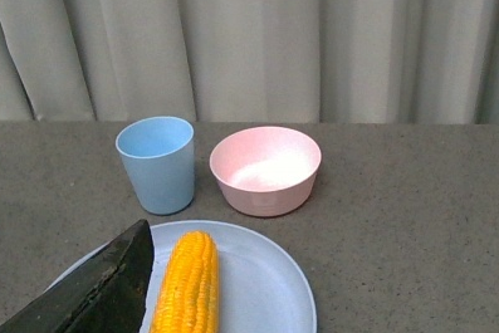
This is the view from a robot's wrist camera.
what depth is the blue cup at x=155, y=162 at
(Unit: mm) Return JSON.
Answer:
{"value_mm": 481}
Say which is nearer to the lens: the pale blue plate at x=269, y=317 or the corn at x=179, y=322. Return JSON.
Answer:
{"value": "corn"}
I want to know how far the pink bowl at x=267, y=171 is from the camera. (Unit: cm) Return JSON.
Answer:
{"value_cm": 58.6}
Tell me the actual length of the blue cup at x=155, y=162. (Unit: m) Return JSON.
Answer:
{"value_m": 0.103}
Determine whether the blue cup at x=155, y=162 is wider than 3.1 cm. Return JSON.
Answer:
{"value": true}
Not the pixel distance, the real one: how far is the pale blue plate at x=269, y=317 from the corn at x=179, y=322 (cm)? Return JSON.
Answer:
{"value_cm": 8.3}
